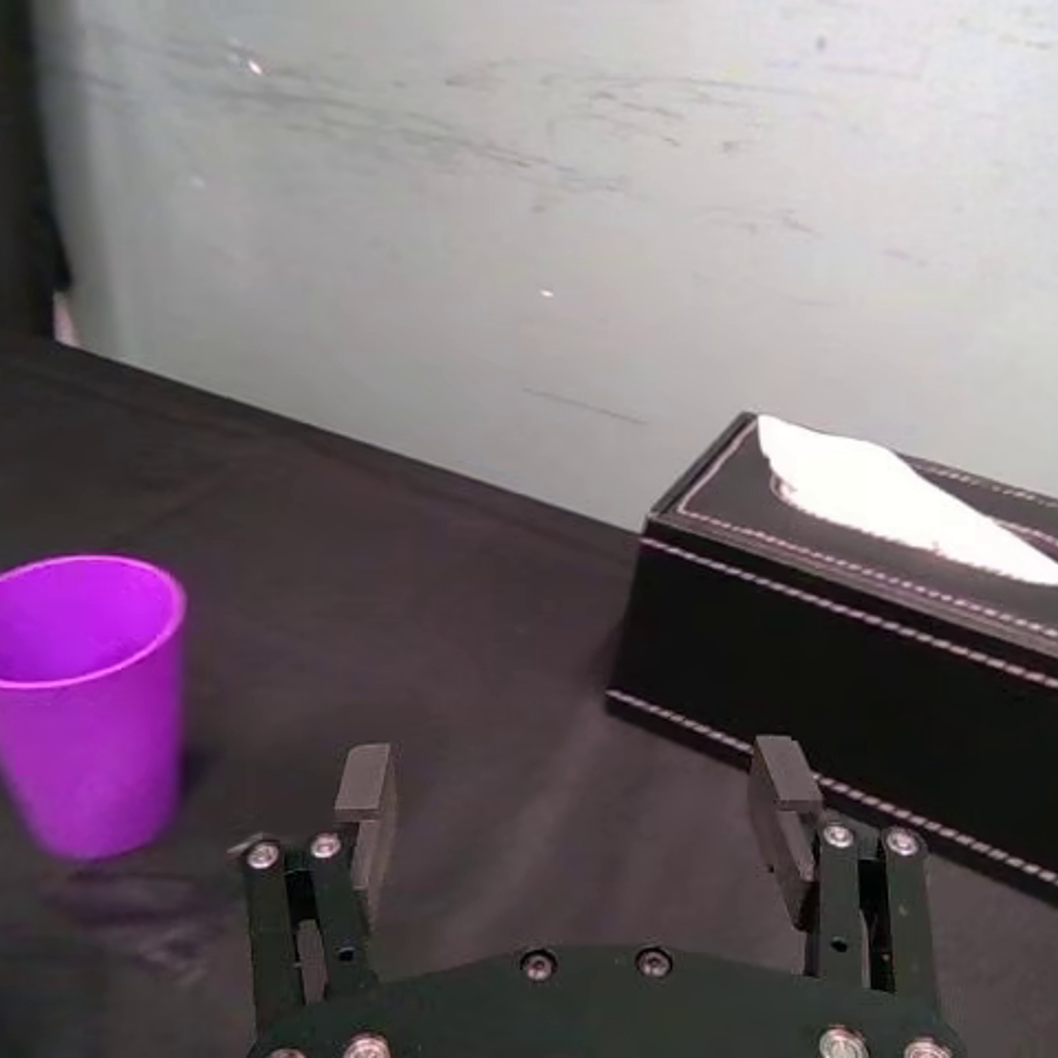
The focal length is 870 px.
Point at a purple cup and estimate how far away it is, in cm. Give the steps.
Position in the image: (60, 651)
Opposite edges: (59, 558), (59, 854)
Span in the image = 854 - 558 = 296 px
True span ≈ 9.4 cm
Distance = focal length * true span / span in the image = 870 * 9.4 / 296 = 27.6 cm
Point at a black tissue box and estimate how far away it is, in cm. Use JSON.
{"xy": [1006, 717], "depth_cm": 27.8}
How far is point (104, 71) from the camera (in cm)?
87.0
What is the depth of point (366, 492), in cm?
49.9
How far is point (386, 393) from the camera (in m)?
0.87
